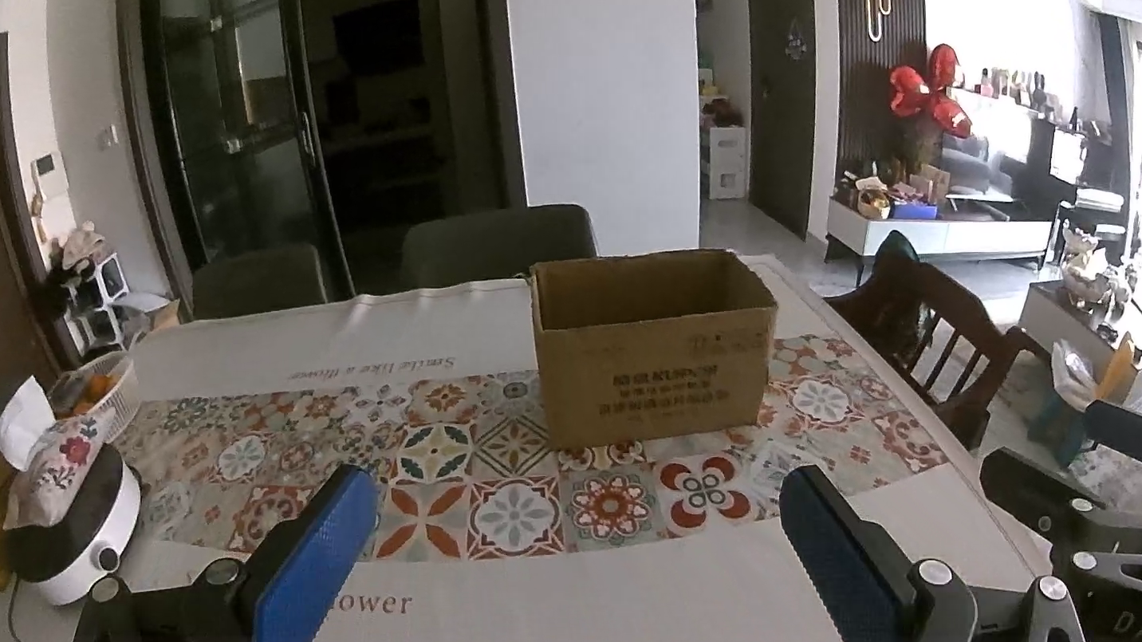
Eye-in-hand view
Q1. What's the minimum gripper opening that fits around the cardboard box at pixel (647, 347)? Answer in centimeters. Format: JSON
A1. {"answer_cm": 22.1}

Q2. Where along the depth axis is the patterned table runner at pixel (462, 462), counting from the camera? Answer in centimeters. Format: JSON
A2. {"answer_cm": 49.1}

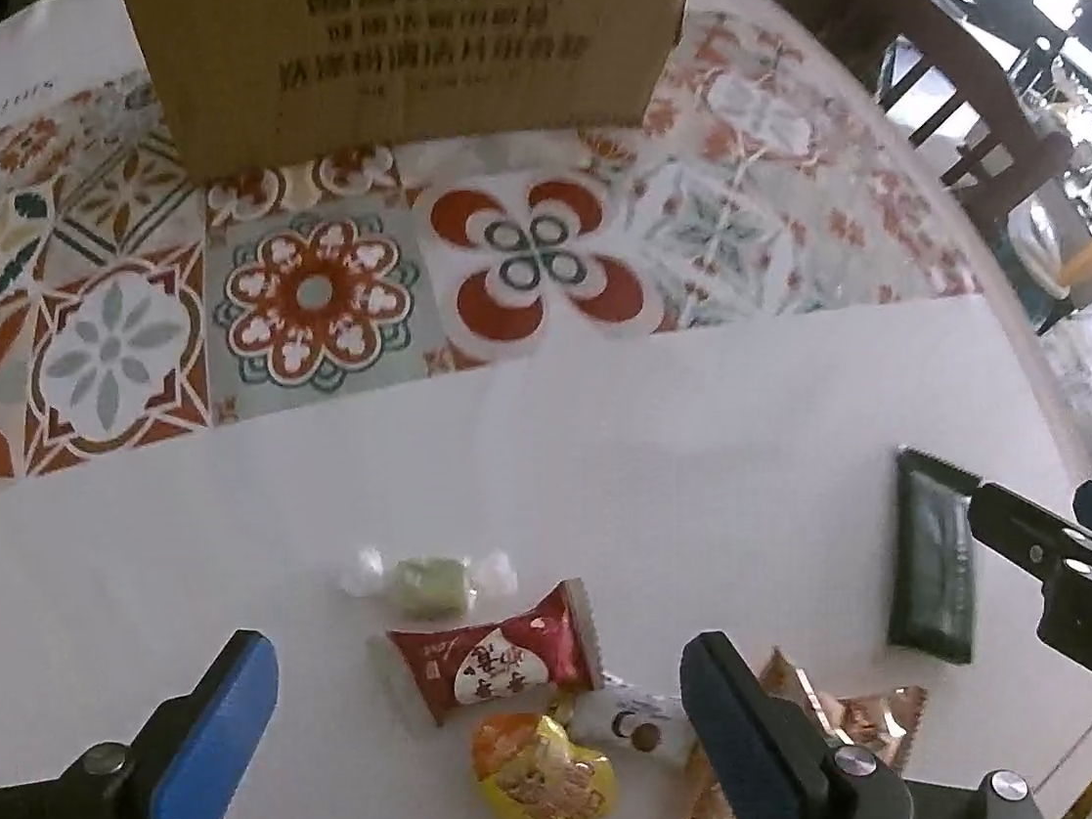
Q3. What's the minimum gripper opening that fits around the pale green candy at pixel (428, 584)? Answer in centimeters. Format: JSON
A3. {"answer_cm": 2.4}

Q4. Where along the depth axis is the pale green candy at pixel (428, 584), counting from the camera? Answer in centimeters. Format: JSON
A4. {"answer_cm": 17.7}

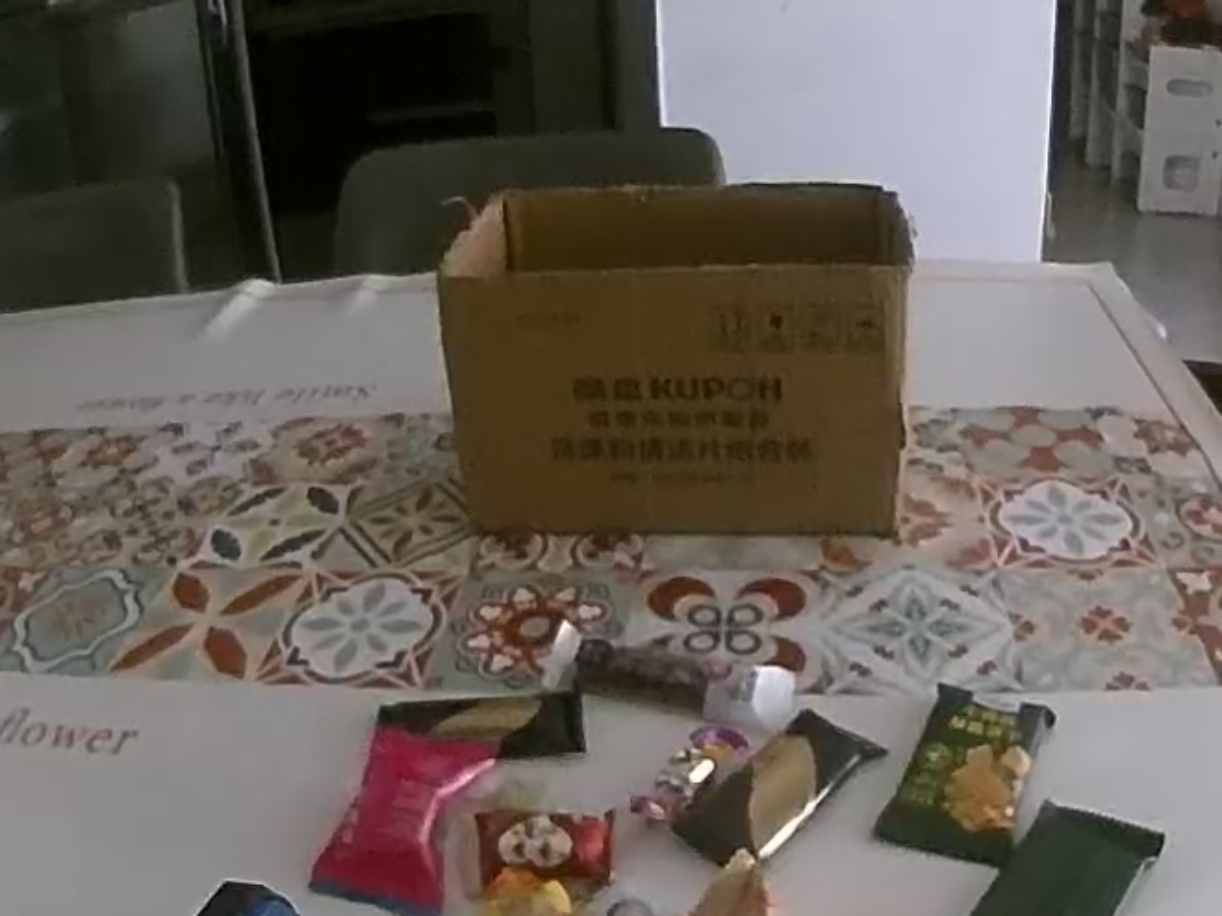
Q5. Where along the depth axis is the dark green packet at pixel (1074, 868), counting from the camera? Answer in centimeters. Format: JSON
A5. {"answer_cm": 38.8}

